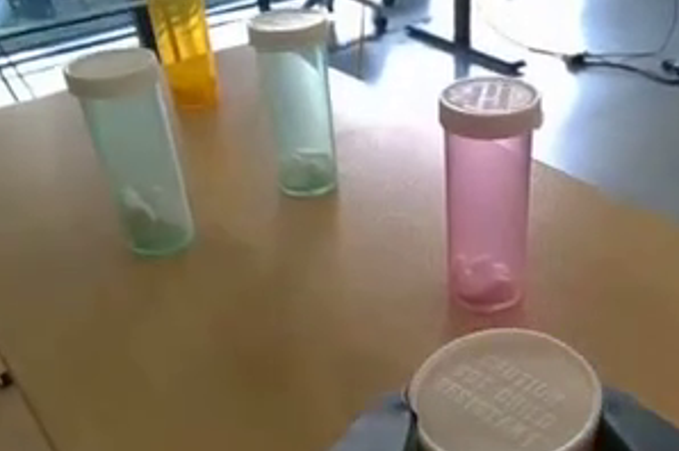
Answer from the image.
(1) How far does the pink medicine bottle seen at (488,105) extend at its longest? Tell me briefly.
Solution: Probably 2.6 inches.
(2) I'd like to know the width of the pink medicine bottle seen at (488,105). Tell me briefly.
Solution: About 0.8 inches across.
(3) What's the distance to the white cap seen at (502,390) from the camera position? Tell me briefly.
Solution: Roughly 3.8 inches from the viewpoint.
